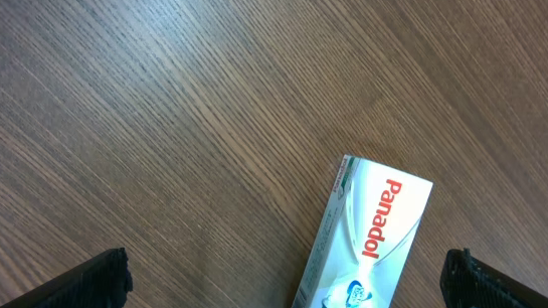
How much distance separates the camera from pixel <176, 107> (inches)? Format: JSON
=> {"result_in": 7.5}
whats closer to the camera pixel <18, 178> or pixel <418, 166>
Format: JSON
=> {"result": "pixel <18, 178>"}
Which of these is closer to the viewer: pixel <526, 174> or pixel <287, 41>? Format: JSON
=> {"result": "pixel <287, 41>"}
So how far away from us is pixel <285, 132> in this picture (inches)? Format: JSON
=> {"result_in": 7.9}
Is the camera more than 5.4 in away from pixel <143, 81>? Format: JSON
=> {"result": true}
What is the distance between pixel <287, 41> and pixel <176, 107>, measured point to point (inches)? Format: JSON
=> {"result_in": 3.0}
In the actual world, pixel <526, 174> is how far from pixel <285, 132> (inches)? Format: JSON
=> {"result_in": 7.2}
